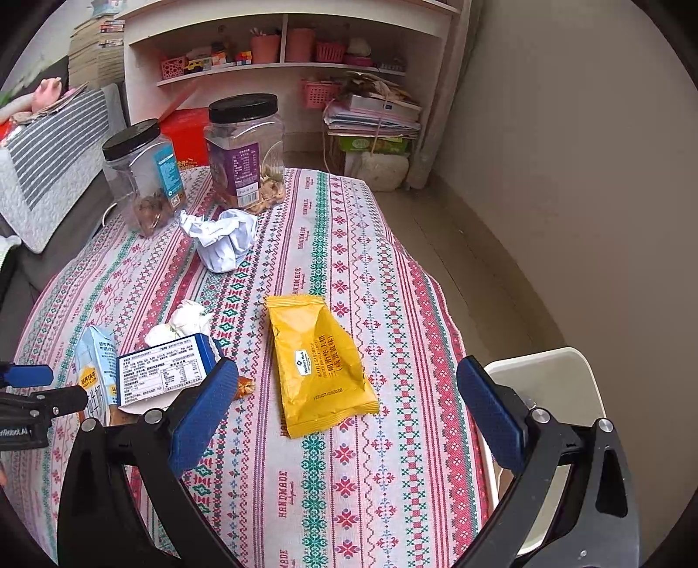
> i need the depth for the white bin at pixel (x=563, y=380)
287 mm
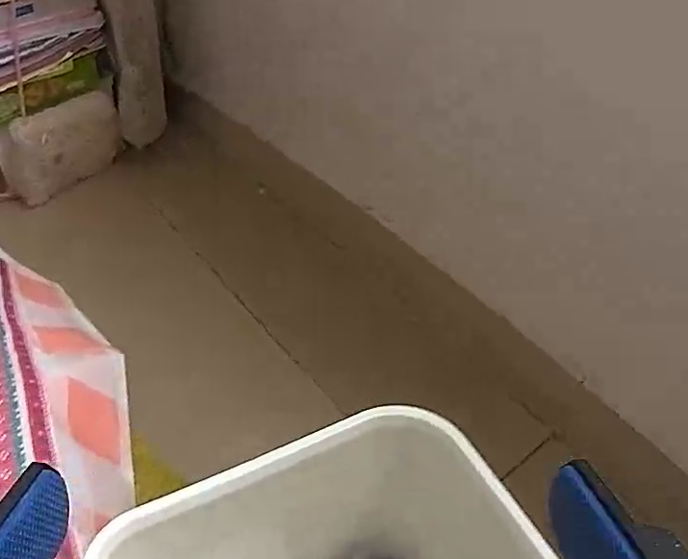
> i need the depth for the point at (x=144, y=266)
818 mm
